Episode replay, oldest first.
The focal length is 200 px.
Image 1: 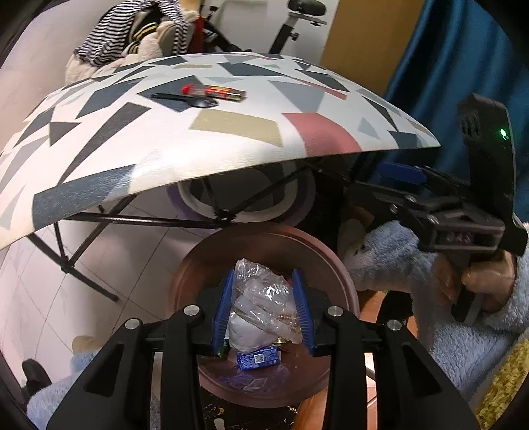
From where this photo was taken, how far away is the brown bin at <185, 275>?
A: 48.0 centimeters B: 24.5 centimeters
B: 24.5 centimeters
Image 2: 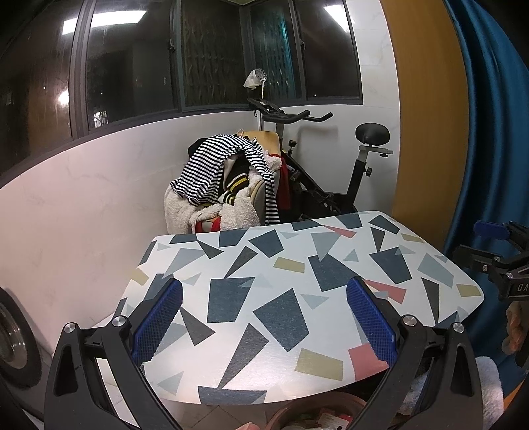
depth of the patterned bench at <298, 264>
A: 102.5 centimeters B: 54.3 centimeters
B: 54.3 centimeters
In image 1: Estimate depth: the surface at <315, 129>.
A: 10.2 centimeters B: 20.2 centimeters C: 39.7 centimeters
B: 20.2 centimeters
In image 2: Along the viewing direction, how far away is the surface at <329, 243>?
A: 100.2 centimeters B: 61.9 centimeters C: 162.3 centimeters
B: 61.9 centimeters
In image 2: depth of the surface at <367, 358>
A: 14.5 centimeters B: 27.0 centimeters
B: 27.0 centimeters
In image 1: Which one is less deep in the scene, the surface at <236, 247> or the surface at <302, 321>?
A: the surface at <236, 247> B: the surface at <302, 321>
B: the surface at <302, 321>
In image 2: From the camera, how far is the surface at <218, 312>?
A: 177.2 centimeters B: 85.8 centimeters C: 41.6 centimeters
C: 41.6 centimeters
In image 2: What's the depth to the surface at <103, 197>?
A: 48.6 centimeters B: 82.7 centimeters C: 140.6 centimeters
B: 82.7 centimeters
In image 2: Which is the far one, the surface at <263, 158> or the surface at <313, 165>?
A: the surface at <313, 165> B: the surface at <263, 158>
A: the surface at <313, 165>
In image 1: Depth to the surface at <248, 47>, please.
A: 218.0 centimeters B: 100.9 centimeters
B: 100.9 centimeters
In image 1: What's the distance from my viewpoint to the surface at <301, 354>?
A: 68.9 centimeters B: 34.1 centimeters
B: 34.1 centimeters
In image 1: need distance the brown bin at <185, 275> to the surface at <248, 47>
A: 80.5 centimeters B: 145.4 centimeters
B: 145.4 centimeters
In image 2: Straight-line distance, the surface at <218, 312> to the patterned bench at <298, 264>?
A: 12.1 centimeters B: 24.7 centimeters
B: 24.7 centimeters
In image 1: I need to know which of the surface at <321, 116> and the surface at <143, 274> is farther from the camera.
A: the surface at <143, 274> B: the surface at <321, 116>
A: the surface at <143, 274>
